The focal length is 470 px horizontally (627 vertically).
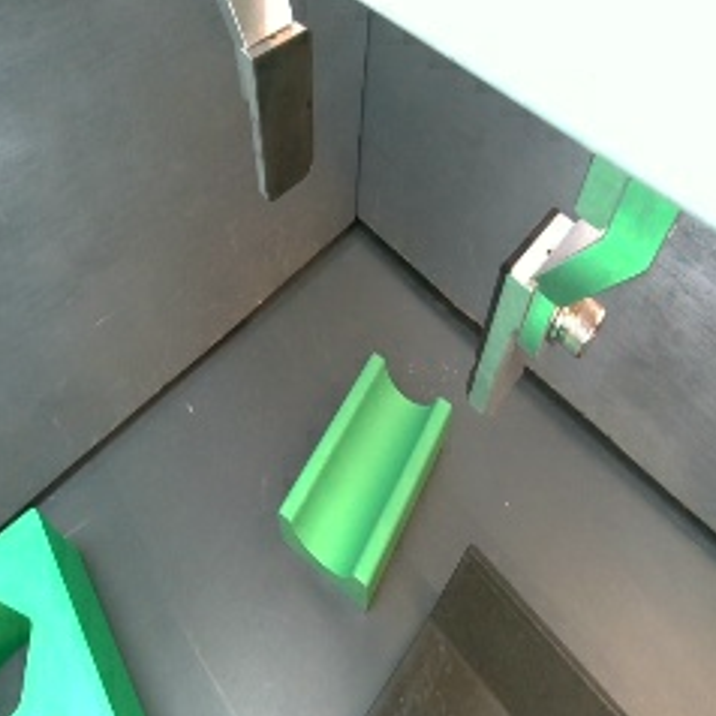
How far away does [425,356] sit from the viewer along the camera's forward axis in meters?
0.35

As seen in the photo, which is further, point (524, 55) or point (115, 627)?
point (115, 627)

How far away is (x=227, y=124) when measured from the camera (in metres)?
0.34

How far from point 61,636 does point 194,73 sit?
27.5 cm

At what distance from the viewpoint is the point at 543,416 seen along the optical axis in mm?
331

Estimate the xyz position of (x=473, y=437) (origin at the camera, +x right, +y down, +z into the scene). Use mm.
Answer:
(79, 41, 322)

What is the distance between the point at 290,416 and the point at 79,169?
0.18 metres

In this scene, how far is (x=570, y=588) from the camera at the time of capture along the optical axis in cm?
27.7

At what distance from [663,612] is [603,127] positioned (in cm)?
28.3

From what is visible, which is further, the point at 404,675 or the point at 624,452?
the point at 624,452

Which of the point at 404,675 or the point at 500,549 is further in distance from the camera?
the point at 500,549

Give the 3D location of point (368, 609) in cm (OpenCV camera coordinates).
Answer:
(0.6, 10.8, 26.9)

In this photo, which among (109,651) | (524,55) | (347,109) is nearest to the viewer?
(524,55)

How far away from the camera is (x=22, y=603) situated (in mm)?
218

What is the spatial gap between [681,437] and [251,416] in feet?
0.90

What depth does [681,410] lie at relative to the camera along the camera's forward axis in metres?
0.29

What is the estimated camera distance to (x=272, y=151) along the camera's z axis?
0.16 meters

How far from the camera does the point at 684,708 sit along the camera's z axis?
250 millimetres

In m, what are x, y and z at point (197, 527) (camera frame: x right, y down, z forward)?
(-0.100, 0.079, 0.288)

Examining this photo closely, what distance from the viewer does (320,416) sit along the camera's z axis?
1.071 ft

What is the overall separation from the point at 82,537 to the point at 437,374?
0.812 ft

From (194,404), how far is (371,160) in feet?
0.69

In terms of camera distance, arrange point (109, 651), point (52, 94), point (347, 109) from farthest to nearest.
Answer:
point (347, 109) > point (52, 94) > point (109, 651)
